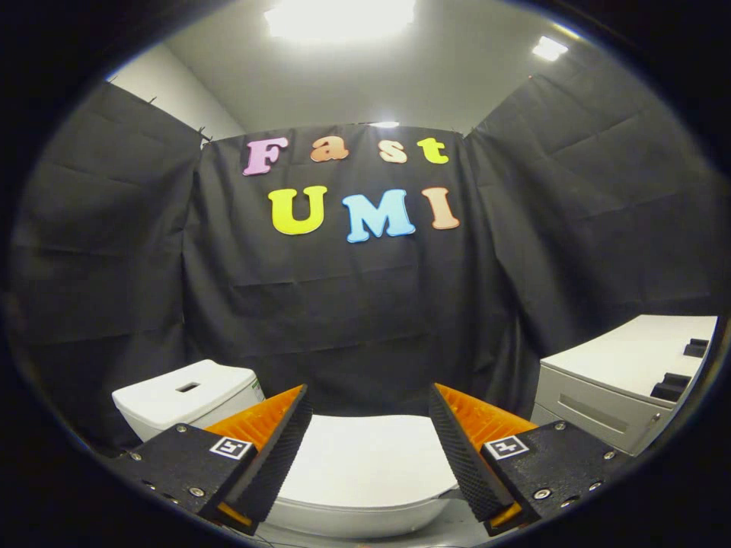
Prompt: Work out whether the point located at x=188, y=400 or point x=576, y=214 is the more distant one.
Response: Point x=576, y=214.

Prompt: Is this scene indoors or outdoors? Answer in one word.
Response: Indoors

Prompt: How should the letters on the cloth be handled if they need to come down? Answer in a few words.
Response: Peel them off gently by the edges.

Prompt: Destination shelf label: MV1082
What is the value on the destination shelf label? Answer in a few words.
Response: The label is MV1082.

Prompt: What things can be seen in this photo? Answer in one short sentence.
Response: There are colourful letters on black cloth, a white stool-like object, a white cabinet with a drawer, a white rounded surface and two gripper fingers.

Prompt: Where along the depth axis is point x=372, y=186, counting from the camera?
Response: 1344 mm.

